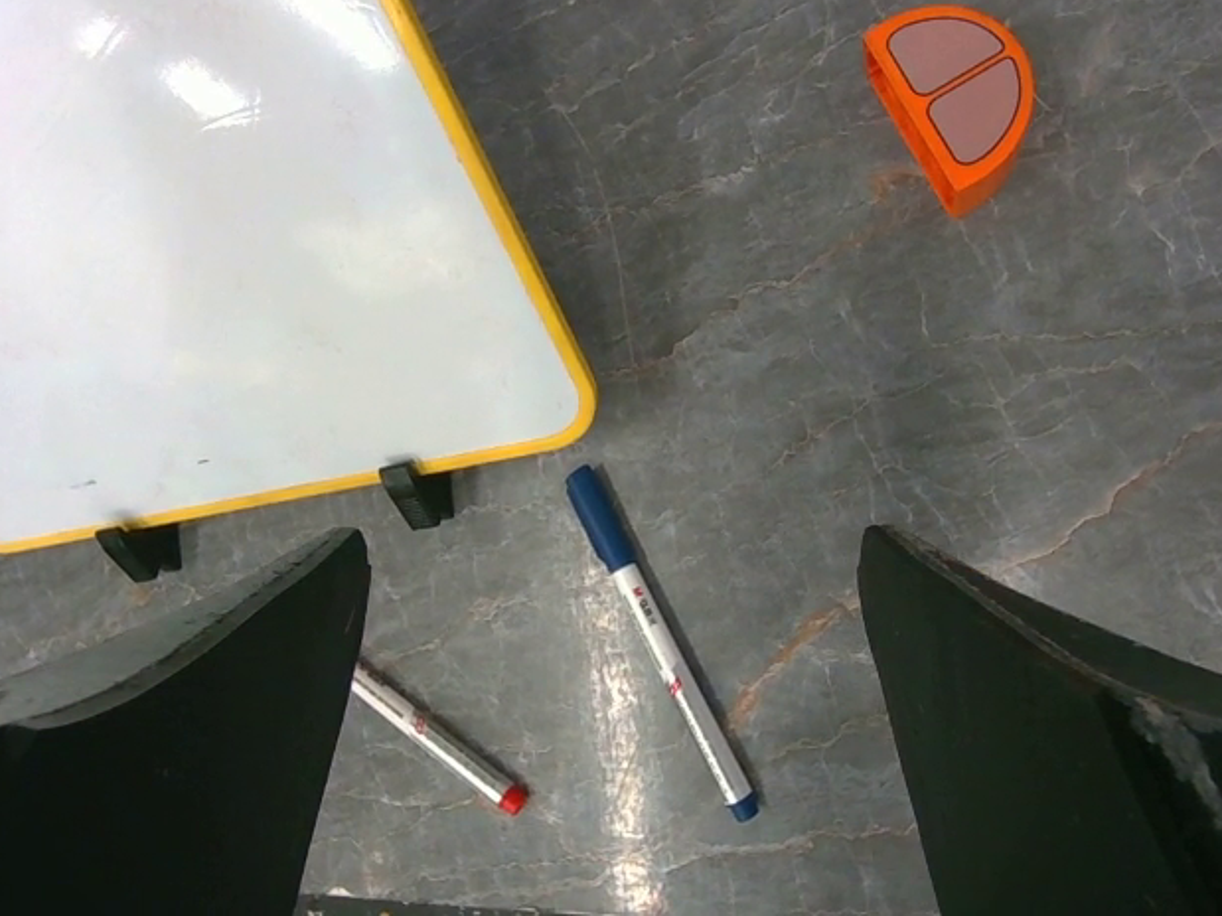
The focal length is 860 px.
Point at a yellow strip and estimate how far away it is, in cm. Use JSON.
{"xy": [413, 38], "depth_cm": 22.0}
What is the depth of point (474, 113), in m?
0.363
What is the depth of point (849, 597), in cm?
30.3
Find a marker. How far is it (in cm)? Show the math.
Position in the image: (587, 496)
Edges: (575, 470), (749, 818)
Size in pixels = √((749 − 575)² + (818 − 470)²) = 389 px
Real size ≈ 14.1 cm
Distance from the camera = focal length × real size ÷ size in pixels = 860 × 14.1 ÷ 389 = 31.2 cm
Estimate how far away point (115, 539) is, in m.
0.375
